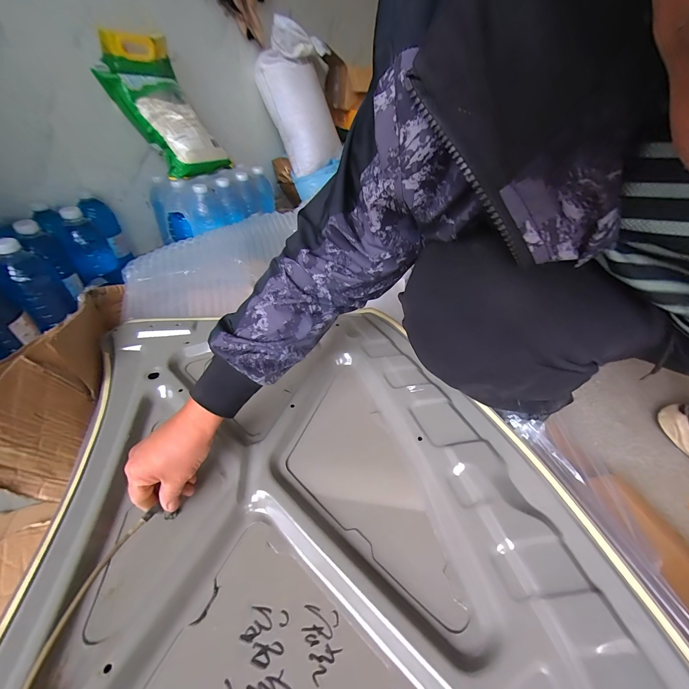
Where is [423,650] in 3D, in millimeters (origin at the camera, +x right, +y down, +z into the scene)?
(79, 306, 308)

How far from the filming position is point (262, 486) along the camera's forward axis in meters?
0.434

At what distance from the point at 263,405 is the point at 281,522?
0.630ft

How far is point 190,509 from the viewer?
0.420m

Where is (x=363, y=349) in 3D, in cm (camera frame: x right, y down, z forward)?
(3.7, 1.1, 60.4)

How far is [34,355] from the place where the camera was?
49.3 cm

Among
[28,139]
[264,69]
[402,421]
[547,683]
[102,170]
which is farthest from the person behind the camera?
[264,69]

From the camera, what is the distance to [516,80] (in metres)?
0.129

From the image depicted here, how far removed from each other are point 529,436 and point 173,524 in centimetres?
52.1

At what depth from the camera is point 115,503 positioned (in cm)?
43.4

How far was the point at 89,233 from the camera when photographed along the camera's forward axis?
0.782m

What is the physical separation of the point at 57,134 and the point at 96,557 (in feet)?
3.870

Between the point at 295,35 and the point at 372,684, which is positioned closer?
the point at 372,684

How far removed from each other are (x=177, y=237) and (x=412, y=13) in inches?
44.74

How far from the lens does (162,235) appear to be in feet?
3.594

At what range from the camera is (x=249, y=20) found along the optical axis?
3.677ft

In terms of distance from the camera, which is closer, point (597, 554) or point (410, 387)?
point (597, 554)

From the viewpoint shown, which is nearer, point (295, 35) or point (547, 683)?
point (547, 683)

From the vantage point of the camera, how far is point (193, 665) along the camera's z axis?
12.19 inches

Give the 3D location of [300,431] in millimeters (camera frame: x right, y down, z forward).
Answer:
(-72, 141, 504)

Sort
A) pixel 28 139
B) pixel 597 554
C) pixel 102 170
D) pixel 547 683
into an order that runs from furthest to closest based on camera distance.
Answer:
pixel 102 170
pixel 28 139
pixel 597 554
pixel 547 683

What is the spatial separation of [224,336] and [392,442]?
298 millimetres

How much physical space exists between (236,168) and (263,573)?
3.989 feet
